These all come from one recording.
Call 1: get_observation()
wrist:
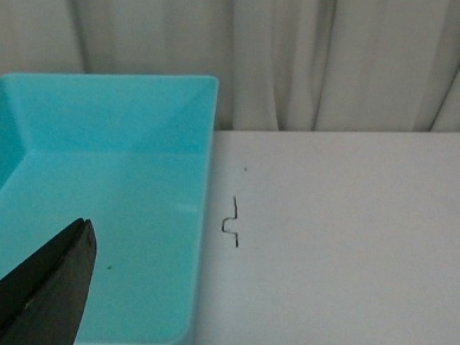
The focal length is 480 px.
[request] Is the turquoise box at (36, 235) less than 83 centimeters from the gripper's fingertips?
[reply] yep
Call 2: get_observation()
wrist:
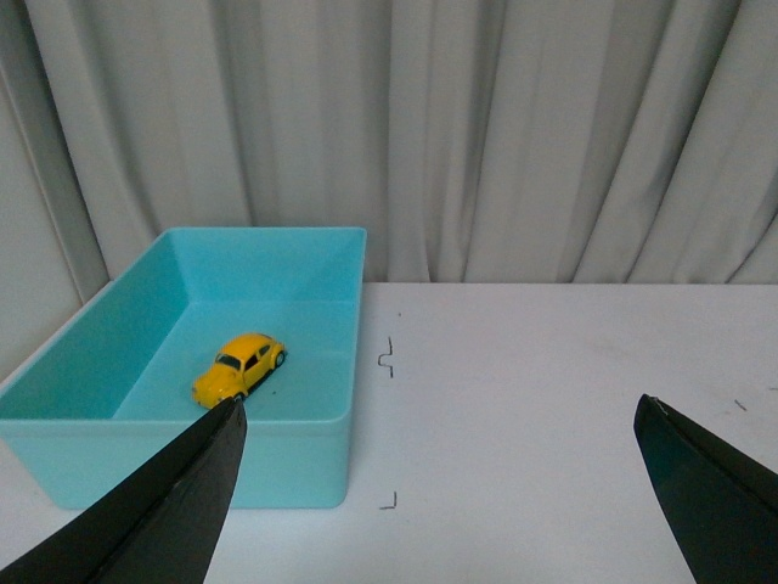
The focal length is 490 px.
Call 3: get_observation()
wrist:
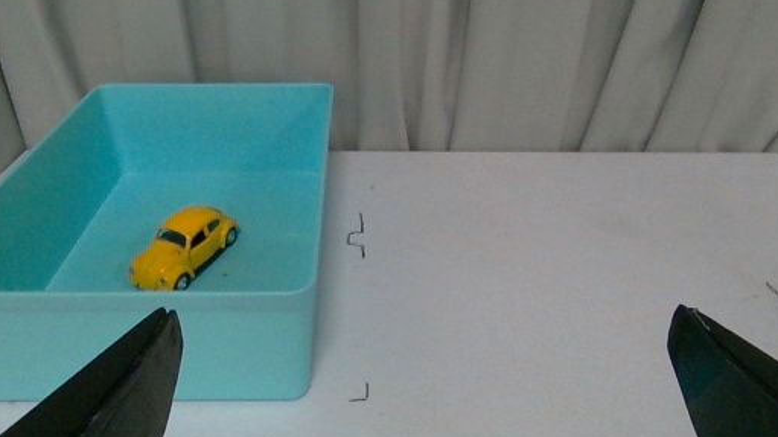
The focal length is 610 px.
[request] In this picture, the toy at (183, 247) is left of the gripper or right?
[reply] left
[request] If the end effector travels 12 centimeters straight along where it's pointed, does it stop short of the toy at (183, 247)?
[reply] yep
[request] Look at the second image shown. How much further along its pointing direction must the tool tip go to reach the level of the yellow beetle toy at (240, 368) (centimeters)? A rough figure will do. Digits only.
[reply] 26
